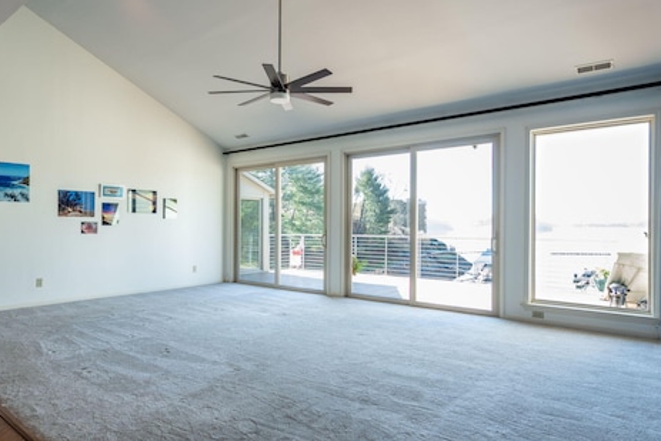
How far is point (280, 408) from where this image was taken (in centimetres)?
272

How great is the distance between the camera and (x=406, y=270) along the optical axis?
6.52 meters

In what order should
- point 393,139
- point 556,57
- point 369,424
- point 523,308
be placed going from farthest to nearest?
point 393,139 > point 523,308 > point 556,57 > point 369,424

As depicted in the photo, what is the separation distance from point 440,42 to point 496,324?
335 cm

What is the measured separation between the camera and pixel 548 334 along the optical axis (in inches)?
191

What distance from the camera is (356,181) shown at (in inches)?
281

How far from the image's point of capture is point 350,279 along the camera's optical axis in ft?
23.2

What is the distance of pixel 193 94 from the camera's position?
22.4ft

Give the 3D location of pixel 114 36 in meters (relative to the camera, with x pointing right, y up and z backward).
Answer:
(-3.03, 2.58, -5.76)

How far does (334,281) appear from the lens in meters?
7.15

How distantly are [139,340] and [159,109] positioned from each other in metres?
4.63

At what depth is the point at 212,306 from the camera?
19.9 ft

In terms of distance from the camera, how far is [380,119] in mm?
6616

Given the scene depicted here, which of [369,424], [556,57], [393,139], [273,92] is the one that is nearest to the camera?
[369,424]

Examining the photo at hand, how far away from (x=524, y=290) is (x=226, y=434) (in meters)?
4.36

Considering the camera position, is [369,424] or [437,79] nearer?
[369,424]

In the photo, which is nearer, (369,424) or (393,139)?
(369,424)

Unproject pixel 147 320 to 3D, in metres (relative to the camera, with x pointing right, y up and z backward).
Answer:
(-2.26, -1.23, -5.08)

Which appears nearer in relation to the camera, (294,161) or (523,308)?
(523,308)

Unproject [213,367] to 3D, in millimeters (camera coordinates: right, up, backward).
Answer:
(-981, -1222, -3458)

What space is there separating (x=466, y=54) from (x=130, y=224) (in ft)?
18.5

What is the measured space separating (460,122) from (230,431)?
16.4ft

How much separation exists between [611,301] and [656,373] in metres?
1.65
